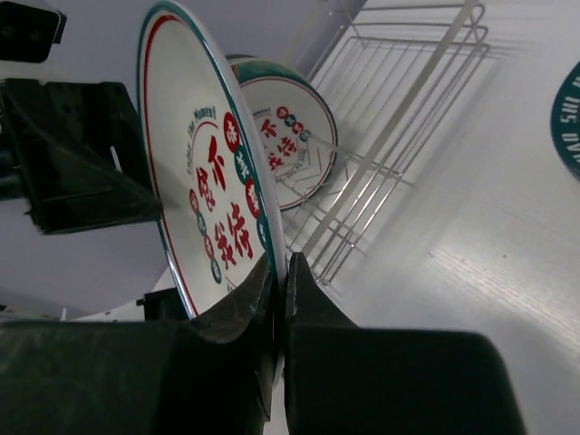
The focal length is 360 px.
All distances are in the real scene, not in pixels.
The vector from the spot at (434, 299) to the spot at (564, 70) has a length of 28 centimetres.
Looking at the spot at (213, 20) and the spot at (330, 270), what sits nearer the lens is the spot at (330, 270).
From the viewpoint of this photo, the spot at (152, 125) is 23 centimetres away.
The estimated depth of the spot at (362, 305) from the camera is 43 centimetres.
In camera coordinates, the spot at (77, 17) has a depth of 52 centimetres.
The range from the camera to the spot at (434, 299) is 37 centimetres.
